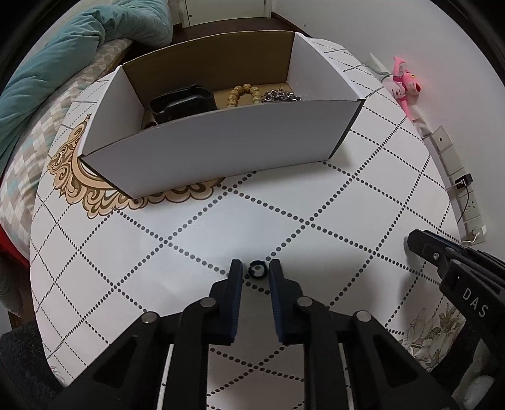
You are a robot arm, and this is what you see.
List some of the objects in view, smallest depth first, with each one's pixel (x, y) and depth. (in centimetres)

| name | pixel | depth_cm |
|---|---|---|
| white cardboard box | [225, 142] | 10.8 |
| wooden bead bracelet | [234, 98] | 16.8 |
| silver metal chain | [279, 95] | 17.1 |

